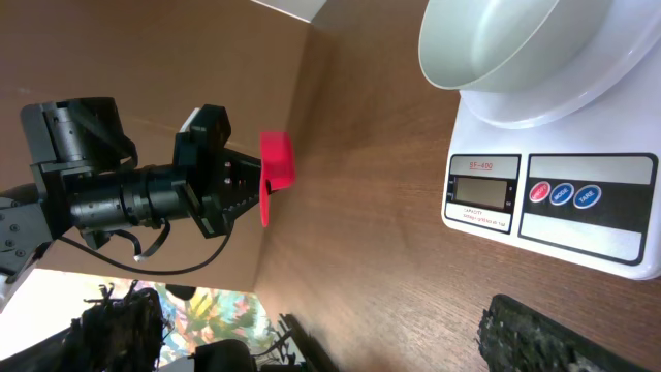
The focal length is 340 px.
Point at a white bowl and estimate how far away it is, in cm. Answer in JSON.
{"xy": [497, 42], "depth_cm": 24.1}
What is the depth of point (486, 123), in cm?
25.8
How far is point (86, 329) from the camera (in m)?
0.068
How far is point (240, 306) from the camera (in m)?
2.223
